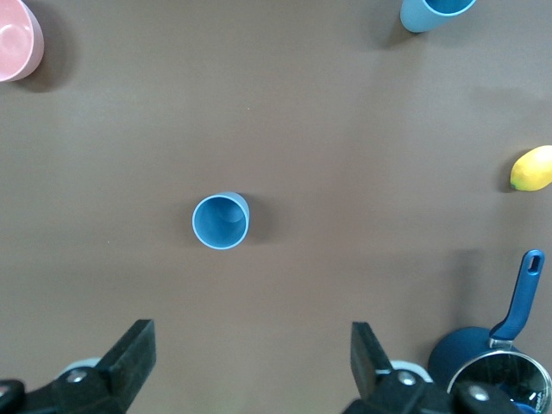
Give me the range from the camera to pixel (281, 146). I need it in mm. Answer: 546 mm
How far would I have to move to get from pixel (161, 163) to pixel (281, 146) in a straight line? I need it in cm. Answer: 20.1 cm
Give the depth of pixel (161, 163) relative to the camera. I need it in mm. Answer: 554 mm
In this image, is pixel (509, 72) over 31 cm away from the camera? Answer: yes
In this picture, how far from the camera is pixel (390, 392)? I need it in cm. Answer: 9.7 cm
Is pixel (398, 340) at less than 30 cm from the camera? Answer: no
